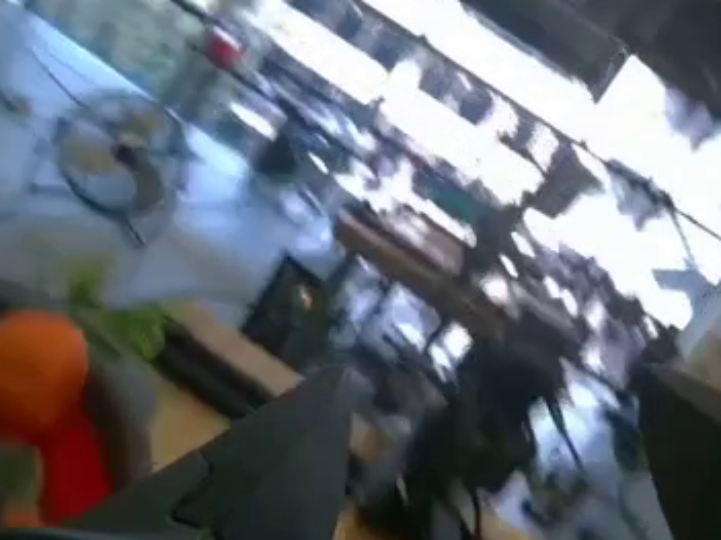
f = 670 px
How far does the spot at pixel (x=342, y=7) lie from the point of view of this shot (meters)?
Looks like 4.289 m.
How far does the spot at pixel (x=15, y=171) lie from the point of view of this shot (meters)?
Looks like 3.174 m.
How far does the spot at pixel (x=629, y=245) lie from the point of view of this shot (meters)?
Looks like 3.939 m.
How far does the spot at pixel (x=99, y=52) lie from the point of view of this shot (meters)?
Looks like 4.729 m.
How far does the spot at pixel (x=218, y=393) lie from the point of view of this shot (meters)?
Looks like 0.748 m.
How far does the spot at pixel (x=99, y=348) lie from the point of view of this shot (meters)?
Looks like 0.309 m.
